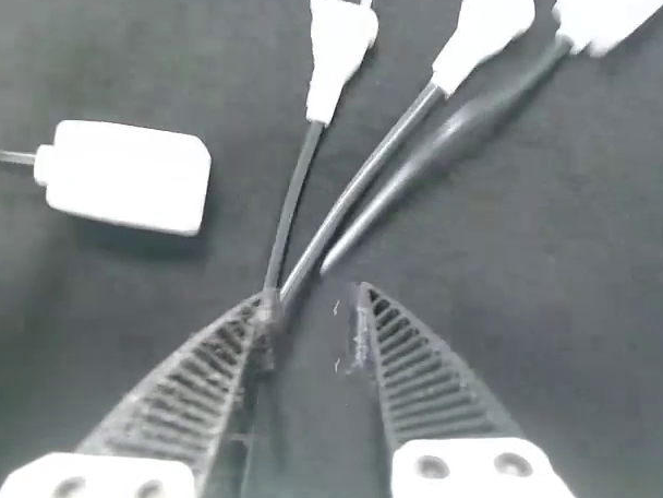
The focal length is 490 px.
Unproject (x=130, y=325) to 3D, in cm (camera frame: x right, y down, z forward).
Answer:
(-7.1, 2.7, 17.5)

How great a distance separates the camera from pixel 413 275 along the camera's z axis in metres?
0.178

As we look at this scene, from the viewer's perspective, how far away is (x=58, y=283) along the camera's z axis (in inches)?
6.92

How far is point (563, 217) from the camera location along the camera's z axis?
0.181 metres

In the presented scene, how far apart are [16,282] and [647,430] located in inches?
8.99

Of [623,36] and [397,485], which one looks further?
[623,36]

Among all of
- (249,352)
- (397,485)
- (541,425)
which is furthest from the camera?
(541,425)

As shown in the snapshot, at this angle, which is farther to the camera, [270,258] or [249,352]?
[270,258]

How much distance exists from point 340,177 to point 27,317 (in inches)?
4.80

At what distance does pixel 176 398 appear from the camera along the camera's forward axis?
9.0 centimetres

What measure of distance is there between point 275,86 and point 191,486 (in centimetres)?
14.5

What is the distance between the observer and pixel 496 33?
17.9cm

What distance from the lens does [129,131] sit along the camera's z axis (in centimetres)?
16.4

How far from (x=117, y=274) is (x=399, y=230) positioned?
103mm

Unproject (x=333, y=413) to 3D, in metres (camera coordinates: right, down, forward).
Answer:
(0.001, 0.057, 0.174)

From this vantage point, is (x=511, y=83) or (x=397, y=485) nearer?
(x=397, y=485)

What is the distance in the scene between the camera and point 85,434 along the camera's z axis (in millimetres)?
172

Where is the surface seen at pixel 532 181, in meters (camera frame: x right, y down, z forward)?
(0.073, -0.024, 0.182)

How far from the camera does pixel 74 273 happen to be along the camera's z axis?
0.176 meters

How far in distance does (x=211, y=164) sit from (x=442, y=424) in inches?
5.04

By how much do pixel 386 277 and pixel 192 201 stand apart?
0.237 feet

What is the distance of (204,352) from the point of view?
0.335 feet

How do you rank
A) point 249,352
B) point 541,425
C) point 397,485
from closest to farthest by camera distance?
point 397,485 → point 249,352 → point 541,425
